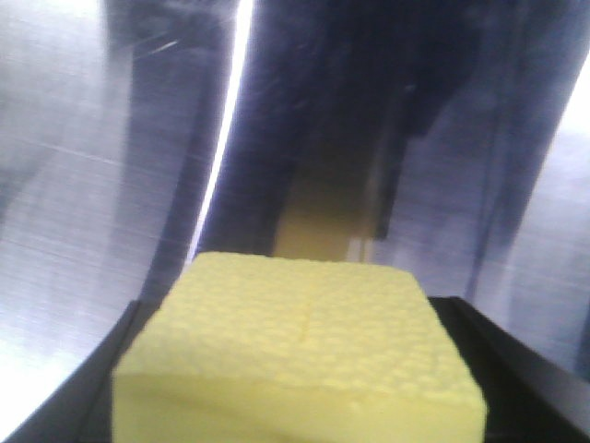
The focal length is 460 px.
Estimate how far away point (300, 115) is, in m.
0.193
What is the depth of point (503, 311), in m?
0.190
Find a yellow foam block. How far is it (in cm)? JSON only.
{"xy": [263, 350], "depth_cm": 7.0}
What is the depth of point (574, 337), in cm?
18.8
